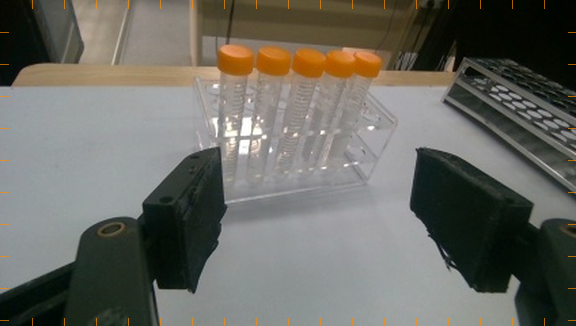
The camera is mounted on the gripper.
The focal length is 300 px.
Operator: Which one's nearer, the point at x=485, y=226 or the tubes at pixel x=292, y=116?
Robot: Of the point at x=485, y=226 and the tubes at pixel x=292, y=116, the shallower in depth is the point at x=485, y=226.
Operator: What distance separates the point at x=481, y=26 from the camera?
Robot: From the lens, the point at x=481, y=26 is about 122.8 centimeters away.
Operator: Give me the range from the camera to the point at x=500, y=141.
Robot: The camera is separated from the point at x=500, y=141 by 40.8 centimeters.
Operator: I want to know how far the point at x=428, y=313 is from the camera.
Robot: The depth at the point at x=428, y=313 is 20.1 centimeters.
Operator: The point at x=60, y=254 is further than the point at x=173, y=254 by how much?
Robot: Along the viewing axis, the point at x=60, y=254 lies beyond the point at x=173, y=254 by 11.5 centimeters.
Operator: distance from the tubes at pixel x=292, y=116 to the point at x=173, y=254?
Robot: The real-world distance between the tubes at pixel x=292, y=116 and the point at x=173, y=254 is approximately 15.5 centimeters.
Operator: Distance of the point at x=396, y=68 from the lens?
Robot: The distance between the lens and the point at x=396, y=68 is 180.5 centimeters.
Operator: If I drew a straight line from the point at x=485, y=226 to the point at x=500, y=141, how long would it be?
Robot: Going straight from the point at x=485, y=226 to the point at x=500, y=141 covers 42.1 centimeters.
